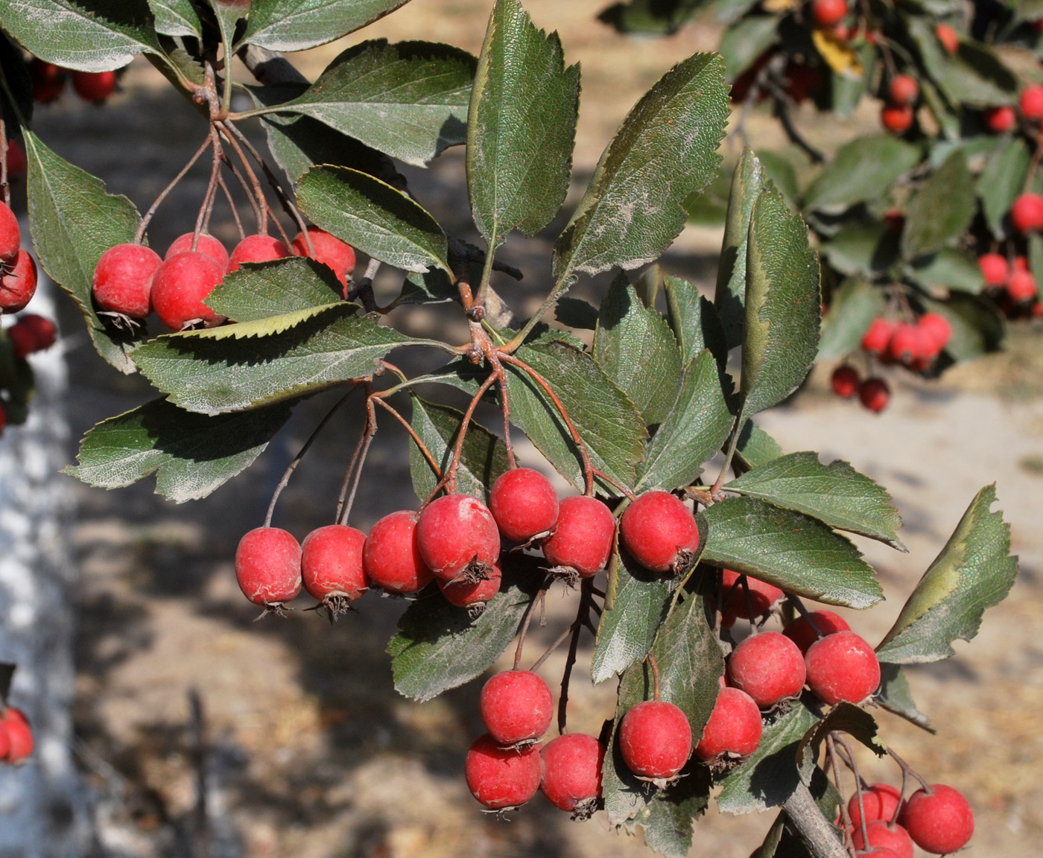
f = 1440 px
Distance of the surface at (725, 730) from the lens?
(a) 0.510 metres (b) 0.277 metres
b

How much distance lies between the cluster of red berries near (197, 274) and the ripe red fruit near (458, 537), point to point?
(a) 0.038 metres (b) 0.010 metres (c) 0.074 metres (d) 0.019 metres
c

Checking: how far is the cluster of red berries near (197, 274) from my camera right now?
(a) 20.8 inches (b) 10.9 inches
b

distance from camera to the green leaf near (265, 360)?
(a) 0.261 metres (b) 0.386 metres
a

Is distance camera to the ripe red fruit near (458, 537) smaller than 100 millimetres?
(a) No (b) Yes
a

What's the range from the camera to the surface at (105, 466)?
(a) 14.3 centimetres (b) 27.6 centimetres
b

